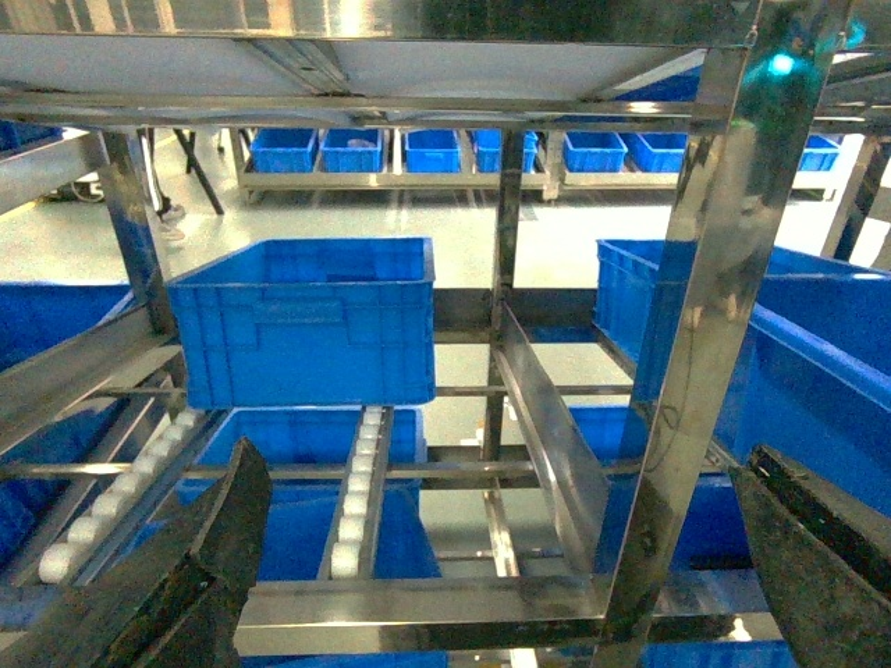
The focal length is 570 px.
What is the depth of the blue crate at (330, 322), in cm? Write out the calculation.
Real size: about 30.1 cm
Edges: (179, 325), (432, 320)
Size in pixels = sqrt((432 - 179)^2 + (325 - 320)^2) = 253 px
Distance = focal length * real size / size in pixels = 570 * 30.1 / 253 = 67.8 cm
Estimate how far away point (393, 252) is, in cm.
105.0
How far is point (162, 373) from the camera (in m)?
1.004
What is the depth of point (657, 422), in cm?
31.9
